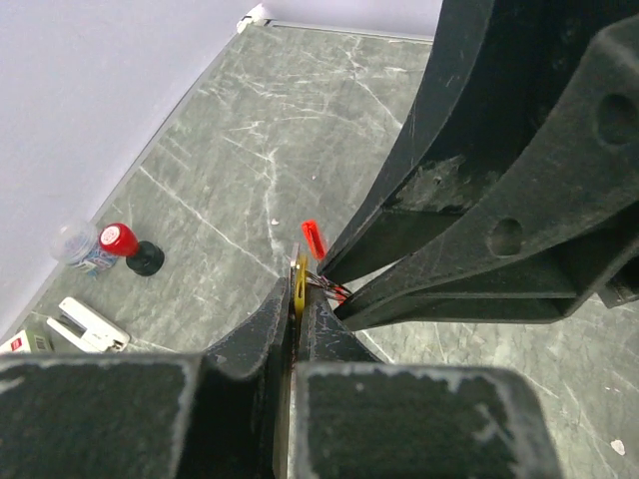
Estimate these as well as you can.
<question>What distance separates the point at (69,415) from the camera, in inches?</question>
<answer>Around 1.3in</answer>
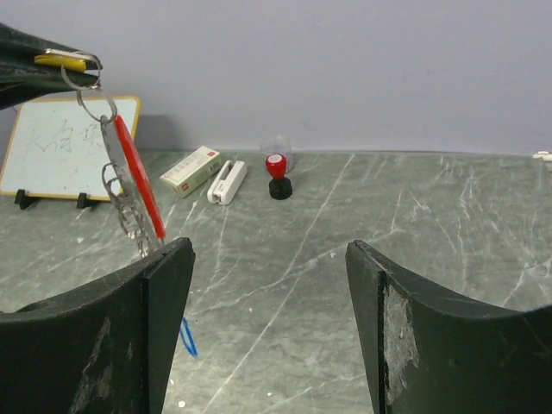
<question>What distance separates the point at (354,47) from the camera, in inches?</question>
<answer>Around 22.2in</answer>
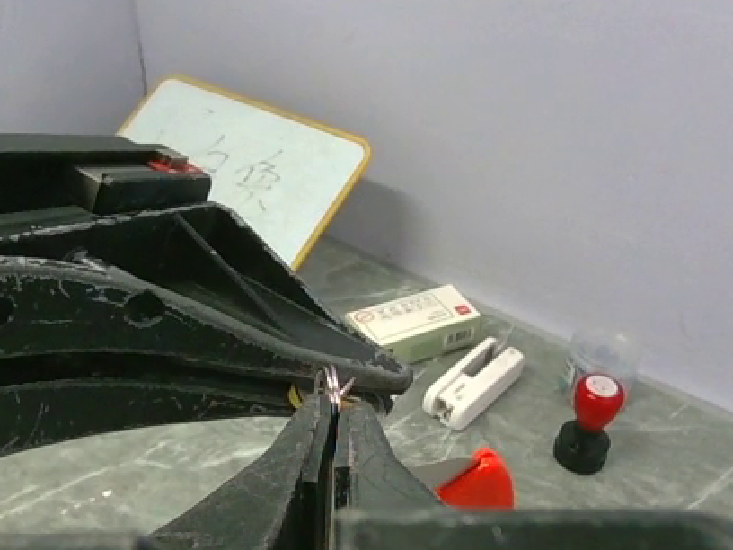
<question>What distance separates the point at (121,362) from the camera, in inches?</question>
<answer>Around 6.6in</answer>
